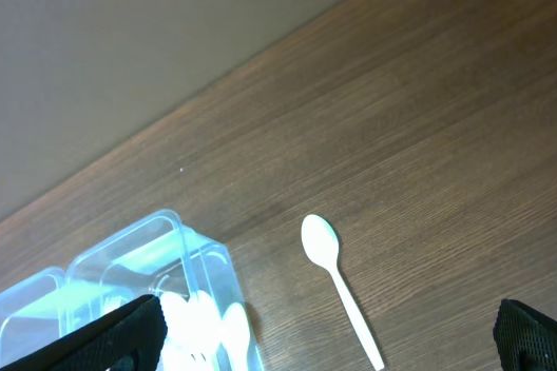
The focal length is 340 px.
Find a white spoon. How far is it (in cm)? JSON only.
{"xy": [234, 320], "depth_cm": 35.7}
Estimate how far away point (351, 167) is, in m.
0.39
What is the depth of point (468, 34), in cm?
41.3
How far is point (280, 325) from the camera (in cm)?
35.2
